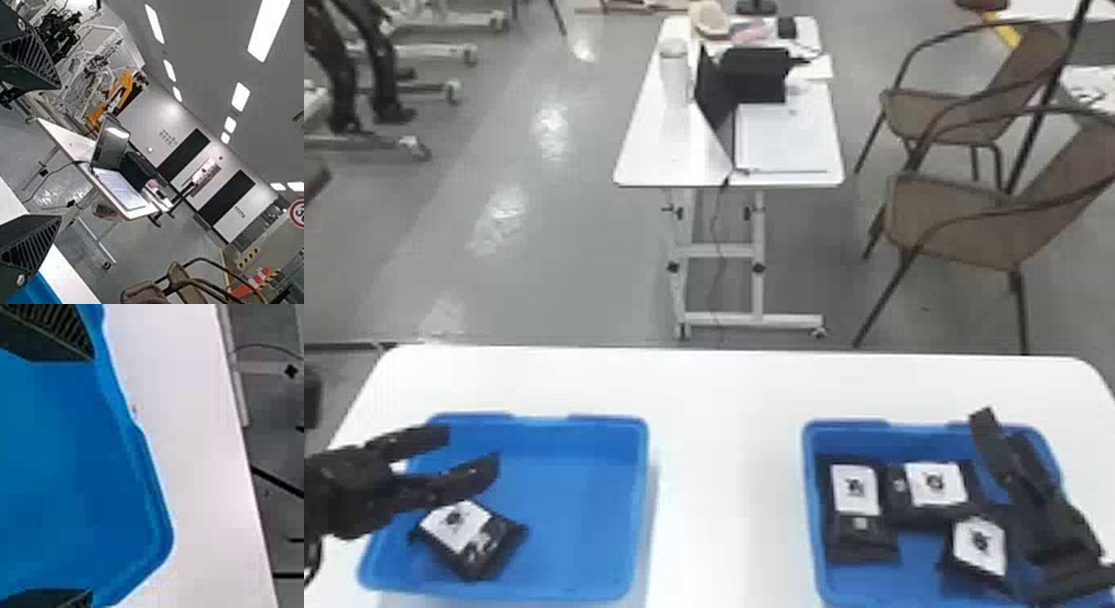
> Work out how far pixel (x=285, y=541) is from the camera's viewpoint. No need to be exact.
206cm
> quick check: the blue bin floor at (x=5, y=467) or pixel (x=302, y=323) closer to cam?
the blue bin floor at (x=5, y=467)
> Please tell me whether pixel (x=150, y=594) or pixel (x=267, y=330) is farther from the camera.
pixel (x=267, y=330)
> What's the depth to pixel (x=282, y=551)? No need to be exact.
206cm
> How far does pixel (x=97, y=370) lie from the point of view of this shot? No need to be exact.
34cm
